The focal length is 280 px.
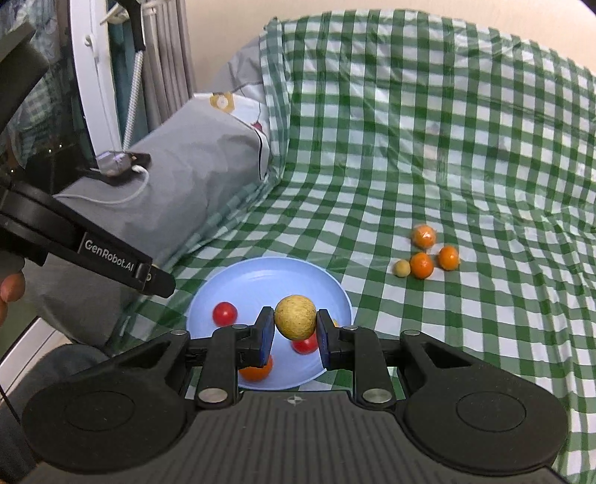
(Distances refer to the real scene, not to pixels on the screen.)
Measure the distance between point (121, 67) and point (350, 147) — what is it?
2.644 feet

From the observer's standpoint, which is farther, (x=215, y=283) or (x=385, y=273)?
(x=385, y=273)

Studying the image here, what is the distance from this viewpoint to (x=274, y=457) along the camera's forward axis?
3.9 centimetres

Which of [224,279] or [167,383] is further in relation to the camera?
[224,279]

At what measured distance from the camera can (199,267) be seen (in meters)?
0.40

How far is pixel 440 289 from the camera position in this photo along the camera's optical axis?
1.200 ft

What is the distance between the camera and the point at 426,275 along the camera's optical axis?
37.6cm

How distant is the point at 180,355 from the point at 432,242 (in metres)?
0.43

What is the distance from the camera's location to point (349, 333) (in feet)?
0.33

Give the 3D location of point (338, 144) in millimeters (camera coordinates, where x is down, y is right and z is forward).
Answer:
(-242, 96, 605)

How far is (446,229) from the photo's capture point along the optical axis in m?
0.46

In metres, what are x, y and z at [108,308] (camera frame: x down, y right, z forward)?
(0.075, -0.242, 0.295)

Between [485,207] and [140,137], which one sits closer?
[485,207]

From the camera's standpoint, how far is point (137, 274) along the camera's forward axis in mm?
207

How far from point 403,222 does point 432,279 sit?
141 millimetres

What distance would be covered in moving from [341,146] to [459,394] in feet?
2.03

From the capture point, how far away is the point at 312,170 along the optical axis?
24.98 inches

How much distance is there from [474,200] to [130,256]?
2.008 feet

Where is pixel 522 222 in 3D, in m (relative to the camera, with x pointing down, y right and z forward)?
(-0.060, 0.484, 0.448)

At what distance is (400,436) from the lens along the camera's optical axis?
1.68 inches

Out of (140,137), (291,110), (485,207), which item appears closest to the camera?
(485,207)

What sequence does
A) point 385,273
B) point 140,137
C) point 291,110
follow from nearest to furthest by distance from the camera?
1. point 385,273
2. point 291,110
3. point 140,137

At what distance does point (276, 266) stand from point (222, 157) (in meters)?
0.24
